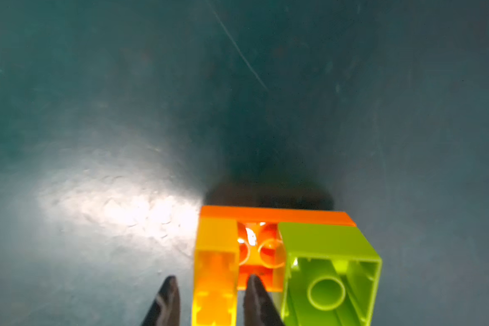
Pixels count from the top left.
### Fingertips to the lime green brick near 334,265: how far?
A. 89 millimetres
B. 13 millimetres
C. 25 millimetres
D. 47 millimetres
D

